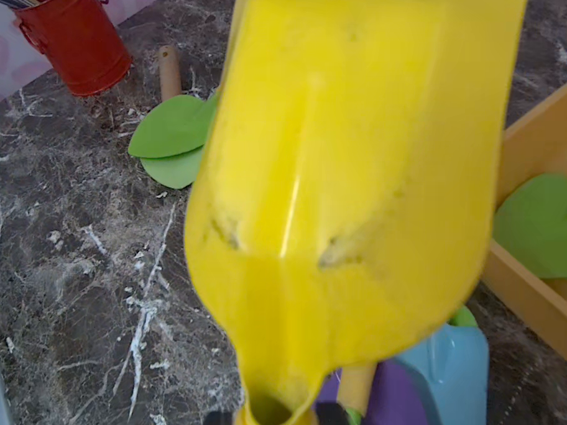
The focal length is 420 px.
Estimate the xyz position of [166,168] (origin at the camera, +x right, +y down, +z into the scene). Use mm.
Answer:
(-117, -41, 406)

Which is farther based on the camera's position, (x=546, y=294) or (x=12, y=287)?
(x=12, y=287)

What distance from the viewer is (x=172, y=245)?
0.361m

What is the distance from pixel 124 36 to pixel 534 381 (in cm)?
59.3

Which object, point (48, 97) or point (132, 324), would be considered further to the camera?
point (48, 97)

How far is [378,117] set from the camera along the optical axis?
78 millimetres

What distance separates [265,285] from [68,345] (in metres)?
0.316

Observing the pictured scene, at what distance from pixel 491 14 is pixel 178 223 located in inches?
12.76

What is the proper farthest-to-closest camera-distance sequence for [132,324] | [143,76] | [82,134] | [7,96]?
[7,96], [143,76], [82,134], [132,324]

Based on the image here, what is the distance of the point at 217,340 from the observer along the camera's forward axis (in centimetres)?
30.6

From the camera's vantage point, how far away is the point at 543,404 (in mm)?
249

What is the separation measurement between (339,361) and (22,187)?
1.568 ft

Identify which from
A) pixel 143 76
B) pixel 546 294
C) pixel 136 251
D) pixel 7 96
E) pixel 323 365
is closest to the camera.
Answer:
pixel 323 365

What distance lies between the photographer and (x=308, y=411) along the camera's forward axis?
8.0 cm

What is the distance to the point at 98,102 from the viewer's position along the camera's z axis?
0.504 meters

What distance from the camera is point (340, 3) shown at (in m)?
0.084

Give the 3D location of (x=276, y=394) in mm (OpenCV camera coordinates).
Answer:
(-2, 32, 80)

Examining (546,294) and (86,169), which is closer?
(546,294)

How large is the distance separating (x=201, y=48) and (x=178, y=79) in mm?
84

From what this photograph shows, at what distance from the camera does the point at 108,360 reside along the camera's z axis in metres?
0.315

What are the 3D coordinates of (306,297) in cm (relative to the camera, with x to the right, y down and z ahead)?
(0.4, 1.4, 7.5)

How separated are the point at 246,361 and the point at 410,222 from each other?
39 millimetres

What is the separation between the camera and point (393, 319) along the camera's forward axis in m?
0.075
